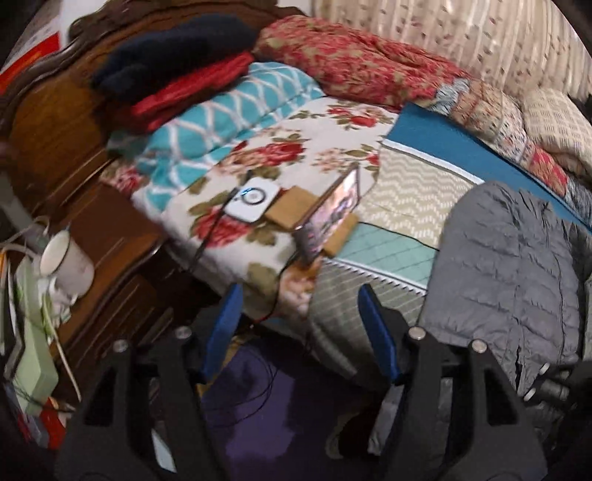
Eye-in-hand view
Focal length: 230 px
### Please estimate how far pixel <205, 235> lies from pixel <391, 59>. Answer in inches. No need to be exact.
~42 inches.

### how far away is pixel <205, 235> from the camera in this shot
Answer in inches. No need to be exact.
~12 inches.

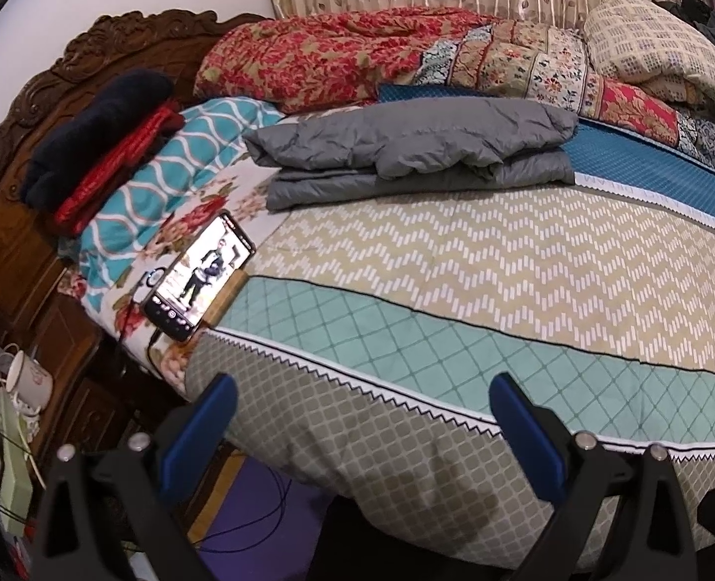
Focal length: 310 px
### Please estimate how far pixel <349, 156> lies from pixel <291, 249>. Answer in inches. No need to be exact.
~6 inches.

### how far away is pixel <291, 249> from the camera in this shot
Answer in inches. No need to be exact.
~14 inches.

